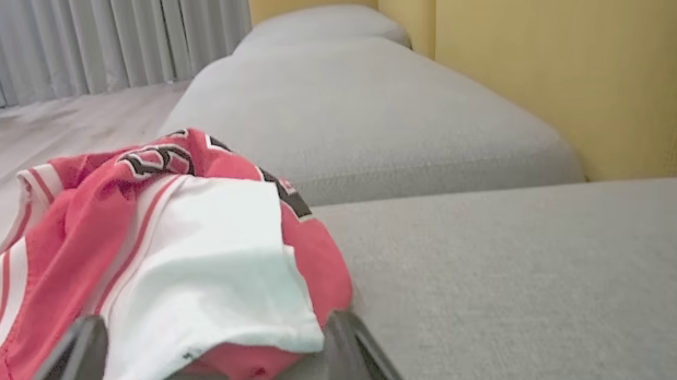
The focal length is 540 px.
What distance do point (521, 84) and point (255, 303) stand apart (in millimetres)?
809

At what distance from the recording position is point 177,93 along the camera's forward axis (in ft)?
10.603

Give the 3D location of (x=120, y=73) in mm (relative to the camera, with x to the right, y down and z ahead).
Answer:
(-1471, -813, 3637)

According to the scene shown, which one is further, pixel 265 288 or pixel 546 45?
pixel 546 45

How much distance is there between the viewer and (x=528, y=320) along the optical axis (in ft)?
0.900

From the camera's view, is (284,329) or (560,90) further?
(560,90)

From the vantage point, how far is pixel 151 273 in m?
0.230

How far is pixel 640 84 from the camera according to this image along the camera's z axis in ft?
2.062

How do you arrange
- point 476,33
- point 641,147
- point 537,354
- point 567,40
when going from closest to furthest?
point 537,354
point 641,147
point 567,40
point 476,33

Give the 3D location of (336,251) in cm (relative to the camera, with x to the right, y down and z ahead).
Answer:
(-0.1, 3.2, 29.1)

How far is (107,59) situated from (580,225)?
3753 millimetres

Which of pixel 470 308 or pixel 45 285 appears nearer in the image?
pixel 45 285

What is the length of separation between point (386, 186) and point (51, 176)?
0.419m

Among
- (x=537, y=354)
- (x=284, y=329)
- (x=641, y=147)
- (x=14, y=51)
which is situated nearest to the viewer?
(x=284, y=329)

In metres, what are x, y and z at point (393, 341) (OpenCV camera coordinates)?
(0.026, 0.071, 0.258)

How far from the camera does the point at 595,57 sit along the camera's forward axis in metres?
0.708

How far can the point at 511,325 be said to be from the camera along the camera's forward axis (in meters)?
0.271

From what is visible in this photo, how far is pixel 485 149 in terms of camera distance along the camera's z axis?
2.178 feet

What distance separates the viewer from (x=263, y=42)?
1997mm

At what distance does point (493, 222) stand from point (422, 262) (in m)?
0.080

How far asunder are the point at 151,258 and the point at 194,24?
11.848 feet

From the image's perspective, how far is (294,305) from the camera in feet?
0.753

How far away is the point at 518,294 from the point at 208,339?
16.9 cm
